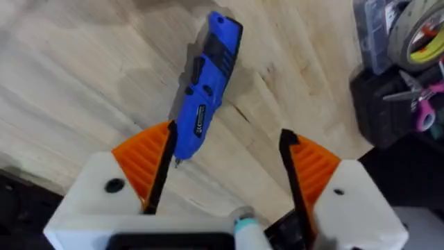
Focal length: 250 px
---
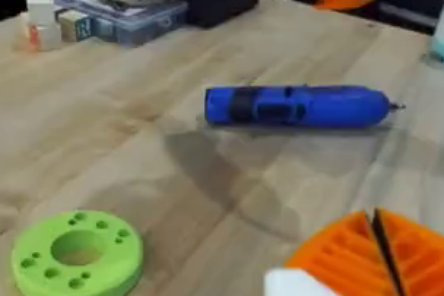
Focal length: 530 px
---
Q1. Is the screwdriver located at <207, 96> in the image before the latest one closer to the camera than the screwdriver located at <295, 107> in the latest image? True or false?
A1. true

